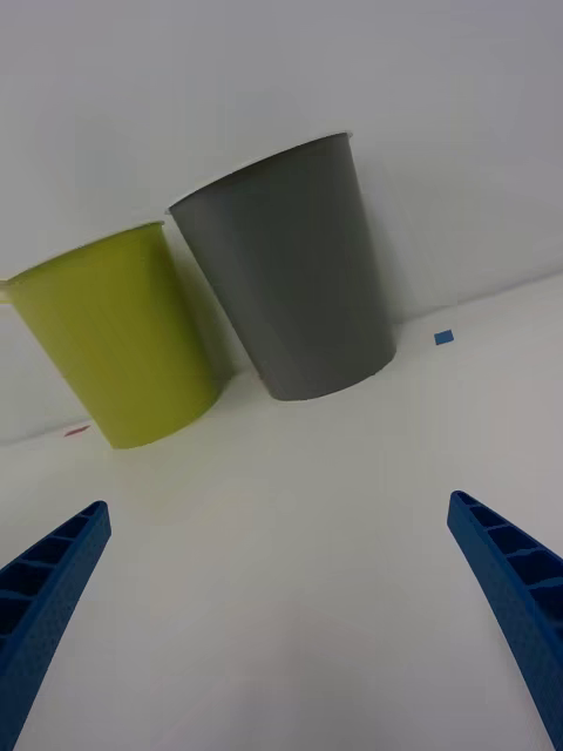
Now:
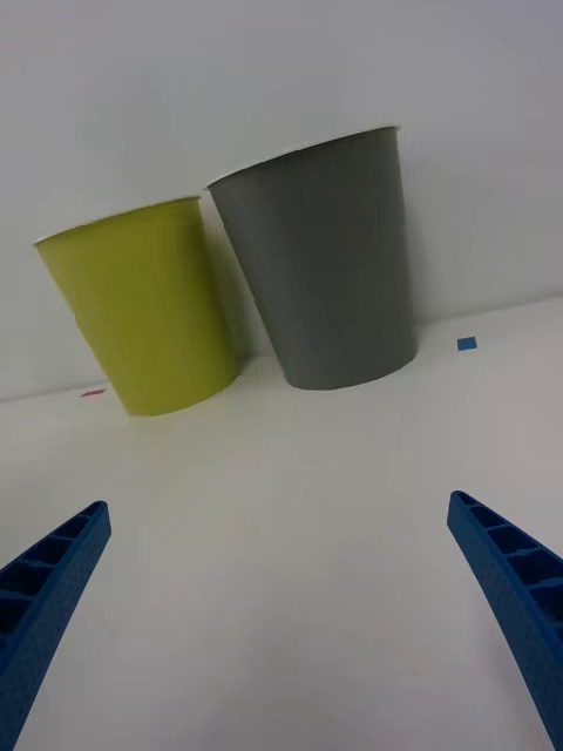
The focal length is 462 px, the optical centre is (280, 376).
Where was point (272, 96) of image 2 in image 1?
[224, 116]
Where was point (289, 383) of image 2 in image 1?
[272, 396]
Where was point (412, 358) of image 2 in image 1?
[391, 358]
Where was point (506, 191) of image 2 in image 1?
[462, 185]
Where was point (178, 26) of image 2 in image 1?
[123, 57]
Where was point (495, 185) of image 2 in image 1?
[452, 181]
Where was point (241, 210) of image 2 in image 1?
[204, 230]
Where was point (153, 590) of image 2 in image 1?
[153, 626]
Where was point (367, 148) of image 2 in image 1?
[322, 156]
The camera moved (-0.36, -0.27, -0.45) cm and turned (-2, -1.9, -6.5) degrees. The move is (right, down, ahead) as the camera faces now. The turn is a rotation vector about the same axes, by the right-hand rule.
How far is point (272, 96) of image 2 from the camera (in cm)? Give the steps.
Same point in image 1: (224, 116)
Lens distortion: small
Without the rotation = (224, 116) rotated by (2, 1.9, 6.5) degrees = (270, 91)
Parallax in y = 91 − 96 = -5 px, too small to triangulate
Depth by eye ≈ 53.4 cm
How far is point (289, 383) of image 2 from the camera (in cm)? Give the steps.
Same point in image 1: (272, 396)
Lens distortion: small
Without the rotation = (272, 396) rotated by (2, 1.9, 6.5) degrees = (286, 380)
Parallax in x = 286 − 289 = -3 px, too small to triangulate
Depth by eye ≈ 53.5 cm
